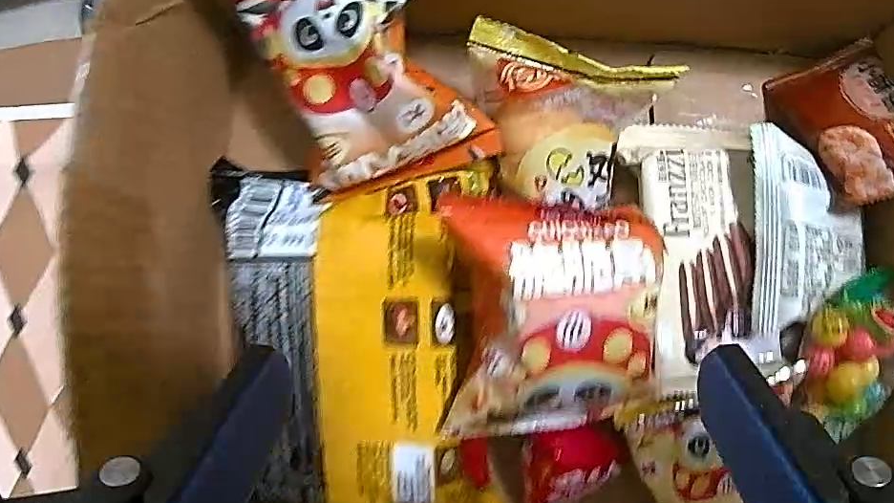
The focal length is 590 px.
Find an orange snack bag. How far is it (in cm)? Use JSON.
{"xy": [569, 281], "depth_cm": 17.0}
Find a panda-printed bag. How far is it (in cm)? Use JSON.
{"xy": [325, 13], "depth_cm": 18.8}
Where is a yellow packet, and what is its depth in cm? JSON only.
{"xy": [559, 109], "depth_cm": 21.1}
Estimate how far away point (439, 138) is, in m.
0.209
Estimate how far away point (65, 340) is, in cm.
13.3
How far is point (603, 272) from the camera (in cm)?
17.2
